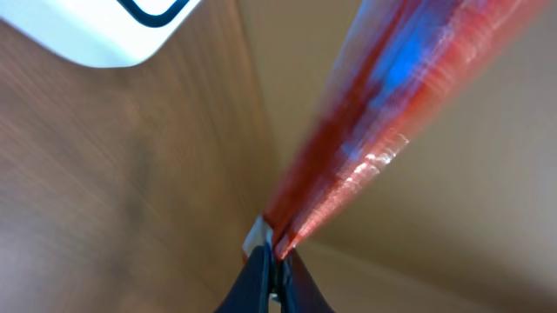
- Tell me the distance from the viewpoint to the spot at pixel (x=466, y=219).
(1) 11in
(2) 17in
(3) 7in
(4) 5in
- 2
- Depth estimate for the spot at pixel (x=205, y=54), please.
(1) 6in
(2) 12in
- 2
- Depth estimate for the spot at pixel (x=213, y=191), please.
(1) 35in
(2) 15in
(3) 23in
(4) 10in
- 2
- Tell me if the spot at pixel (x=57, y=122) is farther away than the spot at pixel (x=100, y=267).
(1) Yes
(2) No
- 2
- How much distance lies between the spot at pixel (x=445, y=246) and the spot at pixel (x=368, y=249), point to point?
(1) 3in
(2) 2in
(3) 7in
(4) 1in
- 3
